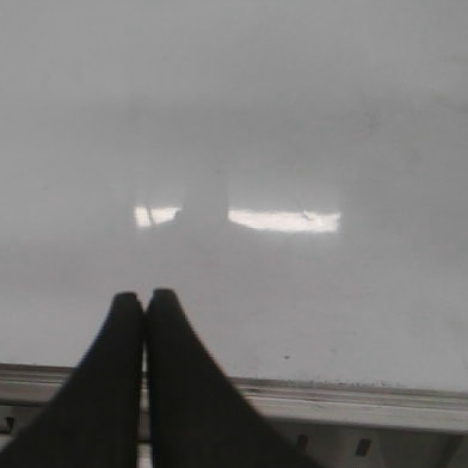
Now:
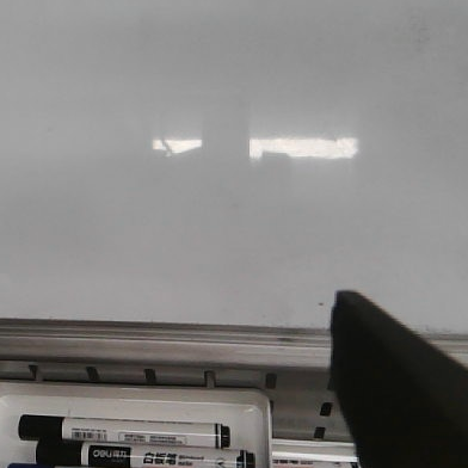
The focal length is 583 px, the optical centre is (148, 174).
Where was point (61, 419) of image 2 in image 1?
out of view
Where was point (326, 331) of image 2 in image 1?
[290, 383]
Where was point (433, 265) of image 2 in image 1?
[388, 325]
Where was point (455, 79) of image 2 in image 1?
[404, 160]
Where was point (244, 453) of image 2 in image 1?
out of view
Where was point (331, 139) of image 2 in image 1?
[301, 211]
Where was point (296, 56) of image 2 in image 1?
[268, 133]
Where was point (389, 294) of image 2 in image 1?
[349, 351]
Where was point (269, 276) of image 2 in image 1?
[240, 330]
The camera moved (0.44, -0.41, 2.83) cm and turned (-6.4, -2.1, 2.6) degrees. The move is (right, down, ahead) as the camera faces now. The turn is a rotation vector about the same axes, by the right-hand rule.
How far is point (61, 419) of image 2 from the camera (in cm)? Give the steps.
Match in image 1: out of view, so can't triangulate
Depth ≈ 40.4 cm
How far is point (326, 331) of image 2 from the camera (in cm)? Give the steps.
Match in image 1: (290, 383)
Lens distortion: small
Without the rotation = (290, 383) rotated by (6.4, 2.1, -2.6) degrees = (316, 307)
Disparity in y = 307 - 331 = -24 px
Pixels from centre = 307 - 174 = 133 px
Depth = (focal length * move down - pixels from centre * move ahead) / disparity = (583 * (-0.41) - 133 * 2.83) / (-24) = (-239.03 - 376.39) / (-24) = -615.42 / (-24) = 25.6 cm
